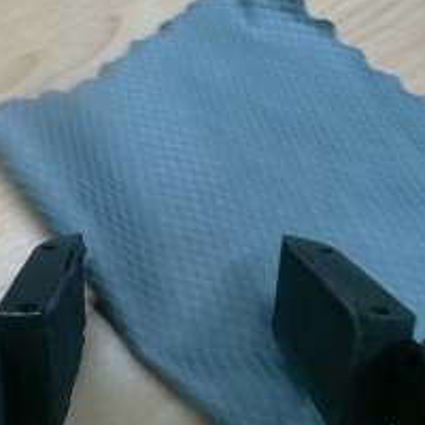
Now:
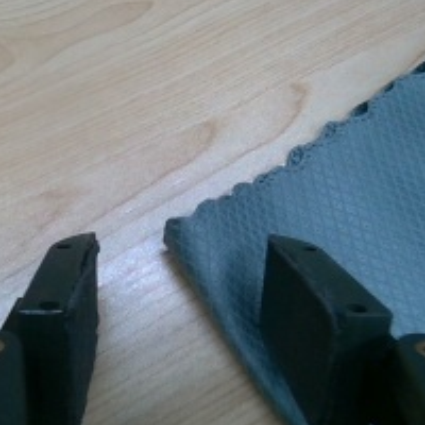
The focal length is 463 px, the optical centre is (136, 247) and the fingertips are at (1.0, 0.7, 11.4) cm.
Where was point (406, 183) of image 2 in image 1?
[209, 83]
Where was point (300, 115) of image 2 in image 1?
[113, 41]
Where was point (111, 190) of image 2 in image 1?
out of view
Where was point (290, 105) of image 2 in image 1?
[104, 33]
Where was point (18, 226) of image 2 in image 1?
out of view
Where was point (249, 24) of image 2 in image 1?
out of view
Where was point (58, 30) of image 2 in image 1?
out of view
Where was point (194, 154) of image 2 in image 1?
[15, 80]
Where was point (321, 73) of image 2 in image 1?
[135, 5]
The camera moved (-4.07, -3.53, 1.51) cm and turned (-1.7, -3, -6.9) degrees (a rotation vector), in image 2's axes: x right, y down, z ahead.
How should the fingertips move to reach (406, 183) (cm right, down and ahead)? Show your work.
In image 1: (209, 83)
Lens distortion: small
Without the rotation = (209, 83) rotated by (1.7, 3, 6.9) degrees = (255, 77)
Shift in x = 255 - 406 = -151 px
Pixels from centre = 255 - 136 = 119 px
Depth = (focal length * move right - pixels from centre * move ahead) / shift = (463 * (-4.07) - 119 * 1.51) / (-151) = (-1884.41 - 179.69) / (-151) = -2064.1 / (-151) = 13.7 cm
Right of the camera = (x - centre x) * depth / focal length = (406 - 136) * 13.7 / 463 = 8.0 cm
Down from the camera = (y - centre y) * depth / focal length = (183 - 247) * 13.7 / 463 = -1.9 cm
From the fingertips = (right, down, depth) - fingertips = (8.0, -1.9, 13.7) - (1.0, 0.7, 11.4) = (7.0, -2.6, 2.3) cm
Would closing now pinch that exact spot? no
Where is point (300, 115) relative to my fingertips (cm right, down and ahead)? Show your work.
In image 1: (113, 41)
Lens distortion: small
Without the rotation = (113, 41) rotated by (1.7, 3, 6.9) degrees = (163, 24)
Shift in x = 163 - 300 = -137 px
Pixels from centre = 163 - 136 = 27 px
Depth = (focal length * move right - pixels from centre * move ahead) / shift = (463 * (-4.07) - 27 * 1.51) / (-137) = (-1884.41 - 40.77) / (-137) = -1925.18 / (-137) = 14.1 cm
Right of the camera = (x - centre x) * depth / focal length = (300 - 136) * 14.1 / 463 = 5.0 cm
Down from the camera = (y - centre y) * depth / focal length = (115 - 247) * 14.1 / 463 = -4.0 cm
From the fingertips = (right, down, depth) - fingertips = (5.0, -4.0, 14.1) - (1.0, 0.7, 11.4) = (4.0, -4.7, 2.7) cm
Would closing now pinch that exact spot? no
